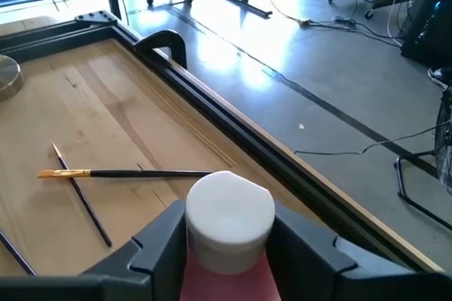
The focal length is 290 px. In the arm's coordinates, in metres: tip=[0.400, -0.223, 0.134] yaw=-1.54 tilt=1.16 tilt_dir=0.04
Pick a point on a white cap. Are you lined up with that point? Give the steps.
White cap: pixel (229, 215)
Where the gripper would land, going straight down: (229, 210)
Offset right in the picture: about -0.001 m
Offset up in the picture: about -0.015 m
Picture right, in the arm's axes = (cos(yaw), sin(yaw)) = (cos(-1.54), sin(-1.54)) = (0.031, -1.000)
Picture up, in the arm's axes = (-sin(yaw), cos(yaw)) = (1.000, 0.031)
Move = offset right * picture right + offset up * picture up = -0.001 * (0.031, -1.000) + (-0.015) * (1.000, 0.031) = (-0.015, 0.001) m
New position = tip + move = (0.400, -0.223) + (-0.015, 0.001) = (0.385, -0.222) m
Distance to move = sqrt((-0.015)^2 + 0.001^2) = 0.015 m
Lined up (within 0.02 m)? 0.015 < 0.02, so yes
